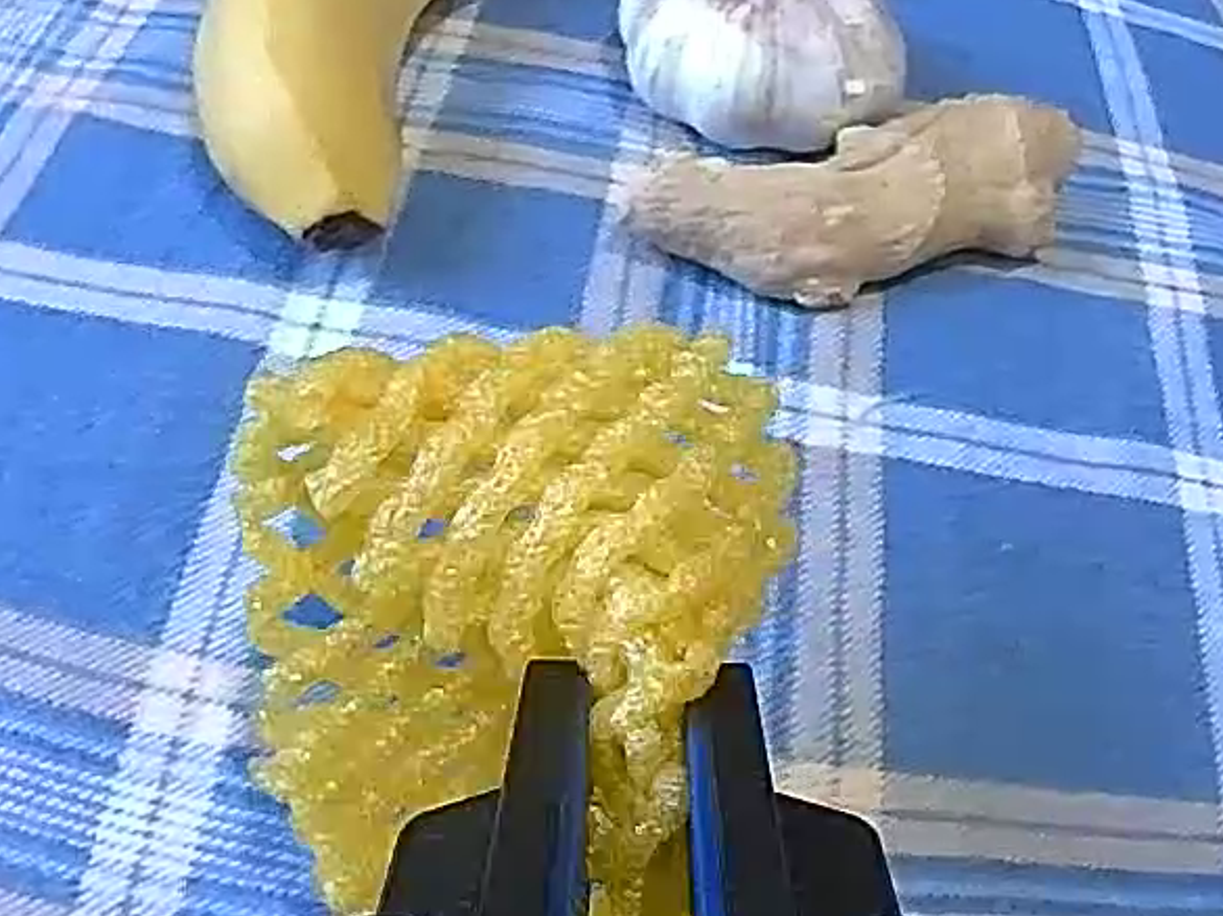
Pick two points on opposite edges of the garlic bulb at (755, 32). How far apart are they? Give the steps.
Real size ≈ 5.2 cm
Edges: (621, 32), (897, 32)
Size in pixels = 897 - 621 = 276 px
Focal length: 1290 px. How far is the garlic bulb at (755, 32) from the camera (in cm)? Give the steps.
Distance from the camera = focal length · real size / size in pixels = 1290 · 5.2 / 276 = 24.3 cm
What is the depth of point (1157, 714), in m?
0.18
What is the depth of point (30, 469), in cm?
17.5
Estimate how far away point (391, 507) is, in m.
0.13
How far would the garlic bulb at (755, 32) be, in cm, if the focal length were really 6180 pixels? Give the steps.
Distance from the camera = focal length · real size / size in pixels = 6180 · 5.2 / 276 = 116.4 cm
